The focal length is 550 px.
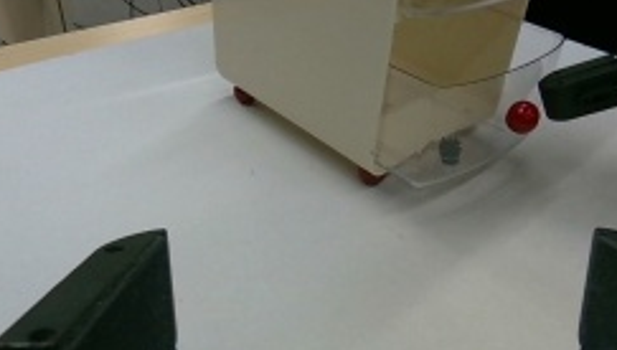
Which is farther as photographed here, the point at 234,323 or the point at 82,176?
the point at 82,176

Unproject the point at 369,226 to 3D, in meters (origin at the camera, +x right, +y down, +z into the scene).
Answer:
(0.033, 0.028, 0.297)

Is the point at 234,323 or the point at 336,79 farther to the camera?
the point at 336,79

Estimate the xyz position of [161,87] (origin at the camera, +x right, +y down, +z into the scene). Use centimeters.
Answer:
(-10.8, -6.4, 41.9)

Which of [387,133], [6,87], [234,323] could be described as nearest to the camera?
[234,323]

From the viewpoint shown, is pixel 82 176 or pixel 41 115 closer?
pixel 82 176

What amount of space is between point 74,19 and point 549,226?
177.7 centimetres

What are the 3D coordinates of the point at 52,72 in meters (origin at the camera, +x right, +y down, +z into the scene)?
(-0.191, -0.076, 0.429)

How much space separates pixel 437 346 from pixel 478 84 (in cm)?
13.7

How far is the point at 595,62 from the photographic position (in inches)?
11.51

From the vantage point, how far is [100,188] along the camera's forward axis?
0.314m

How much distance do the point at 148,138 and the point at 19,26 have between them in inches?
67.20

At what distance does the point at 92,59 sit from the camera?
453 millimetres

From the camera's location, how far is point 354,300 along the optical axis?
25.2cm

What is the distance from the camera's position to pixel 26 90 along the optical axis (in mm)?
405

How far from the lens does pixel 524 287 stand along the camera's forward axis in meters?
0.264

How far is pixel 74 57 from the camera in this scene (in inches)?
17.85

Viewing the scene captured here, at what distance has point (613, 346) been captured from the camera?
85 mm

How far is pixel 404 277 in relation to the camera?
0.266 meters

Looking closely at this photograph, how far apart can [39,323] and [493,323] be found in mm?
218

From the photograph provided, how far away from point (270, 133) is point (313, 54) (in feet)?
0.262

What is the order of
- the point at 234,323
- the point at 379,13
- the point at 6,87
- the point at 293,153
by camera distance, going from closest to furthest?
the point at 234,323
the point at 379,13
the point at 293,153
the point at 6,87

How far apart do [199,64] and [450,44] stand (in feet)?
0.721
